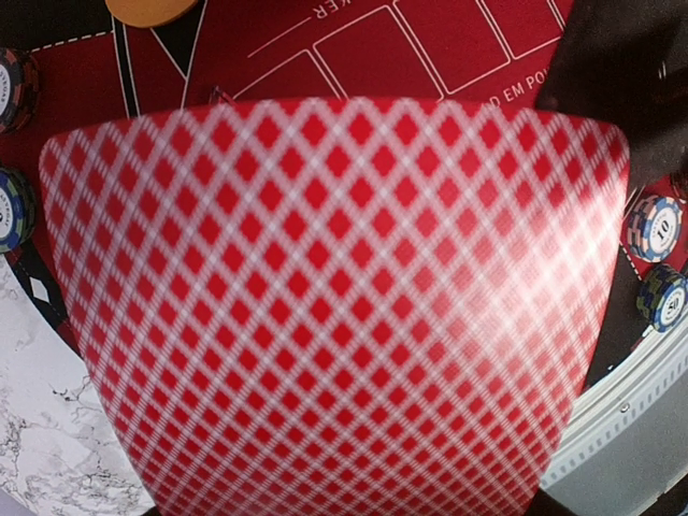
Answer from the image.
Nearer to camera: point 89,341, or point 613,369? point 89,341
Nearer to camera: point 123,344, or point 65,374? point 123,344
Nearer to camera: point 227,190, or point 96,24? point 227,190
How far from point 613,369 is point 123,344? Estimated: 11.3 inches.
